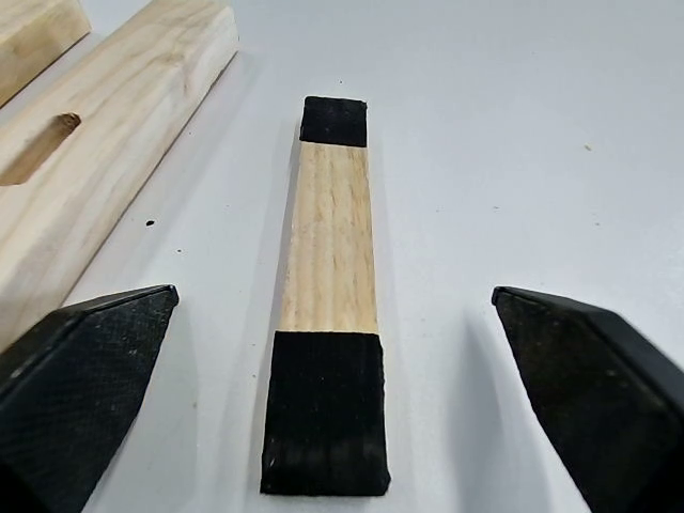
Input: How far away does the surface at (203, 126) sit from the point where this was shot? In centimetres, please.
Output: Roughly 15.6 cm.
Input: Let me know the depth of the surface at (153, 464). In centimetres, please.
Output: Approximately 8.5 cm.
Input: Depth-wise, which is further back, the surface at (337, 128) or the surface at (302, 290)?
Output: The surface at (337, 128) is the more distant one.
Input: For the surface at (164, 80) and the surface at (24, 125), whose distance to the camera is larger?
Output: That would be the surface at (164, 80).
